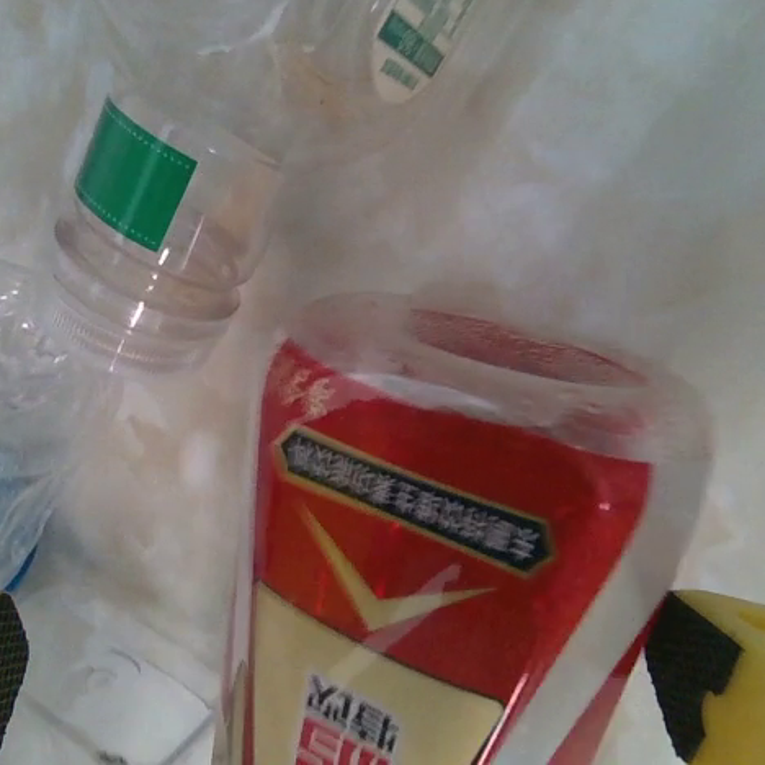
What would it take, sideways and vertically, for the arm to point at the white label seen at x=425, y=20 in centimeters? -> Right 1.4 cm, then up 8.0 cm.
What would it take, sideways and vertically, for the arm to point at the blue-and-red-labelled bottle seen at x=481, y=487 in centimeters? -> Right 1.7 cm, then up 2.6 cm.
